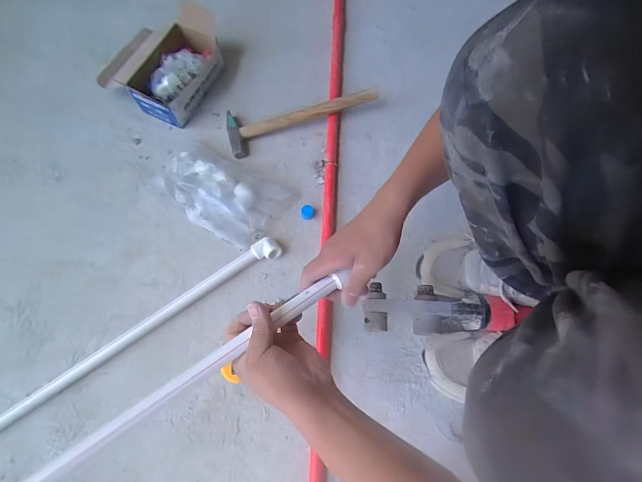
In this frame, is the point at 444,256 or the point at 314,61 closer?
the point at 444,256

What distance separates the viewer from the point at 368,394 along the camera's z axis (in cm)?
52.3

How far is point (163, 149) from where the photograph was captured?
0.67 m

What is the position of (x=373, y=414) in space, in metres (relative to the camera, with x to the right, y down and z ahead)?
(0.082, 0.272, 0.513)

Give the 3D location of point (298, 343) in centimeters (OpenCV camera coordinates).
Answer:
(-2.8, 12.4, 39.4)

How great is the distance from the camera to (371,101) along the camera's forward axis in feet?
2.16

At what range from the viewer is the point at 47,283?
1.898 feet

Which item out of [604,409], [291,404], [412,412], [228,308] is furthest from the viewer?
[228,308]

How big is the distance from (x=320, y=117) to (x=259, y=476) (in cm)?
63.5

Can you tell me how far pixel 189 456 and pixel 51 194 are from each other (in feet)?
1.78

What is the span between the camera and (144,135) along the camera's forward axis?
675mm

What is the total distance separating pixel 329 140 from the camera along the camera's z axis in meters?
0.65

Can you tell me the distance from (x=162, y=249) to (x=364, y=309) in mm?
387

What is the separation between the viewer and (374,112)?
26.86 inches

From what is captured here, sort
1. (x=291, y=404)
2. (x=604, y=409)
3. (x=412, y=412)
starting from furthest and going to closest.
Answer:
(x=412, y=412) > (x=291, y=404) > (x=604, y=409)

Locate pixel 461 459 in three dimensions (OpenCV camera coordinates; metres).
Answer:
(0.207, 0.322, 0.482)

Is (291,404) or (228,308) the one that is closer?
(291,404)

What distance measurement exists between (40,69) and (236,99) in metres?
0.44

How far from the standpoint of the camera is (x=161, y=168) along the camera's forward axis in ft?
2.12

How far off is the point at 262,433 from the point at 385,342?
24.2 centimetres

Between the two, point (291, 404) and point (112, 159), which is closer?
point (291, 404)

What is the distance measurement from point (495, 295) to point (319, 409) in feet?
1.10

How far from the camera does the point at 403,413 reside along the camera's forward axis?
51.4 centimetres
